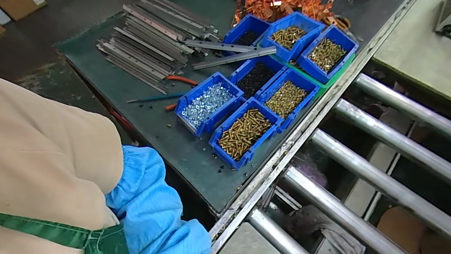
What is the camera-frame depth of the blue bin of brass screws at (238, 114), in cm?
50.0
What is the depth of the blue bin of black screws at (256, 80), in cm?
56.7
